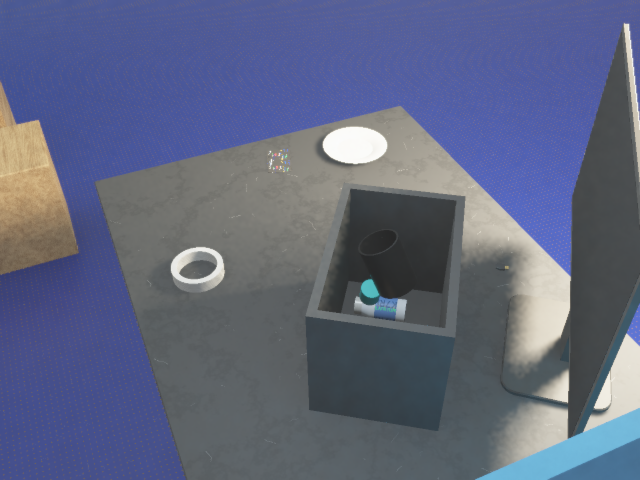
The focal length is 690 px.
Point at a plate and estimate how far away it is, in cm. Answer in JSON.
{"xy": [355, 145], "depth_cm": 160.5}
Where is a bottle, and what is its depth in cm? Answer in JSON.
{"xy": [382, 309], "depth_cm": 117.8}
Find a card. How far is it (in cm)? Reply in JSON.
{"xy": [279, 161], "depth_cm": 156.7}
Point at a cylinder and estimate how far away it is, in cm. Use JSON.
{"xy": [369, 293], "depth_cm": 115.3}
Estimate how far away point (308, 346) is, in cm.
97.1
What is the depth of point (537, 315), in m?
1.202
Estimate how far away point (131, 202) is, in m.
1.465
